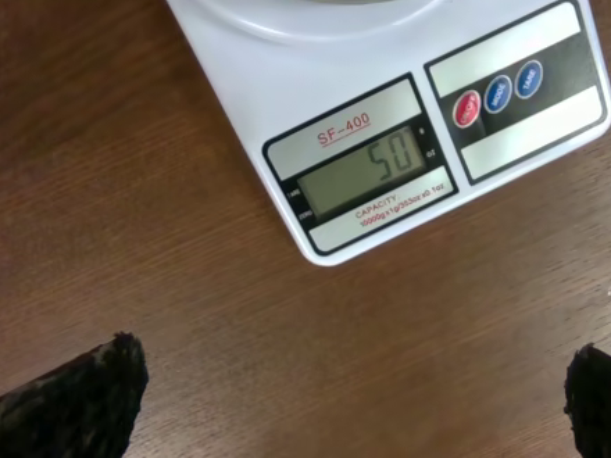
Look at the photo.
Question: Tell me the actual length of the grey display.
Answer: Somewhere around 5.1 centimeters.

Question: width of the grey display?
Answer: The grey display: about 1.8 centimeters.

Question: How far away does the grey display sit from the point where this was shot?
Answer: Around 18.9 centimeters.

Question: i need the depth for the white scale
Answer: Around 18.3 centimeters.

